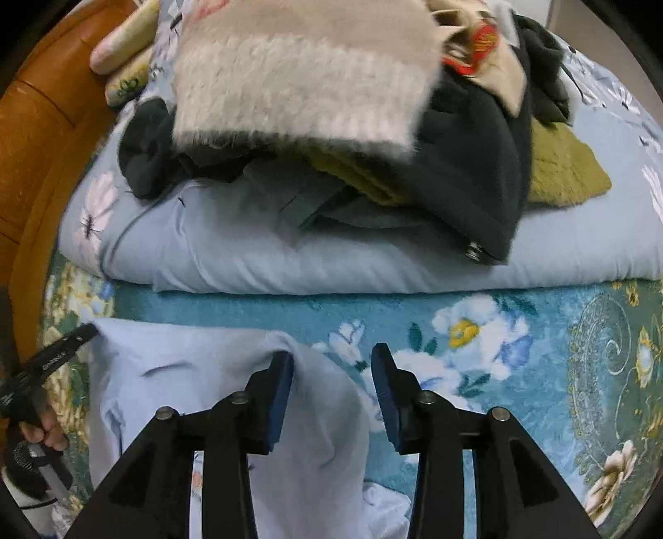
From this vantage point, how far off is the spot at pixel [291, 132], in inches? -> 4.0
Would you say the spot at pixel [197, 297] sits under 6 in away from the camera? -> no
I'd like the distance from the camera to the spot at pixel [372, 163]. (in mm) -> 128
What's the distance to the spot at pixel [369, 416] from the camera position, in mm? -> 190
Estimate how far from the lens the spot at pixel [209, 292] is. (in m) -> 0.243
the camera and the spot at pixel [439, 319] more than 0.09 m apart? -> yes
